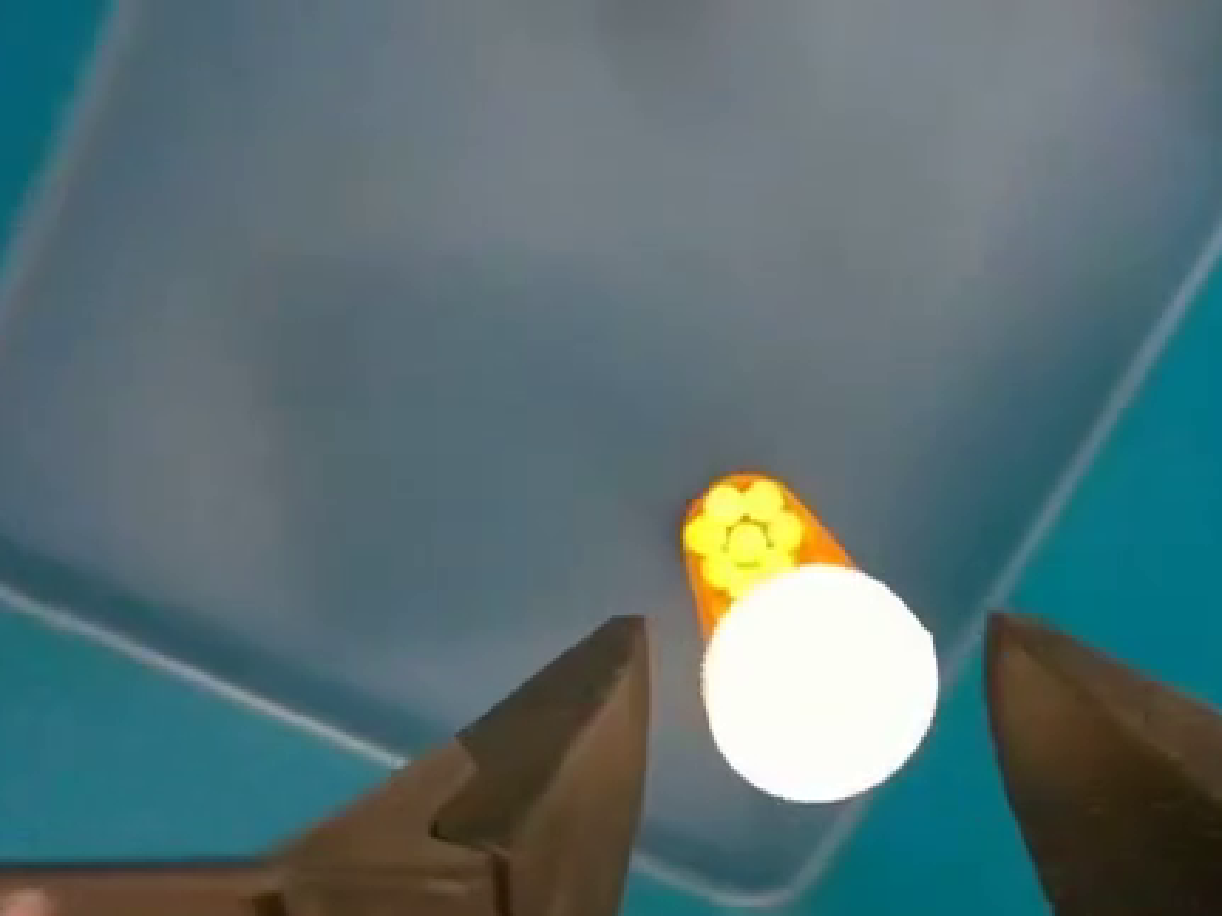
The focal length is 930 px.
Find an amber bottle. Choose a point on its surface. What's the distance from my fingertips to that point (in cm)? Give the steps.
Where the fingertips would meet: at (839, 657), depth: about 10.9 cm
Amber bottle: at (798, 650), depth: about 10.6 cm
Forward = object depth - fingertip depth = 10.6 - 10.9 = -0.3 cm
Right of the fingertips: about -0.5 cm
Down from the fingertips: about -0.1 cm
Total distance = sqrt(forward^2 + right^2 + down^2) = sqrt((-0.3)^2 + (-0.5)^2 + (-0.1)^2) = 0.6 cm
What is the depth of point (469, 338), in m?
0.154
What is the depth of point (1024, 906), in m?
0.134
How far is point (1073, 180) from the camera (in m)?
0.161
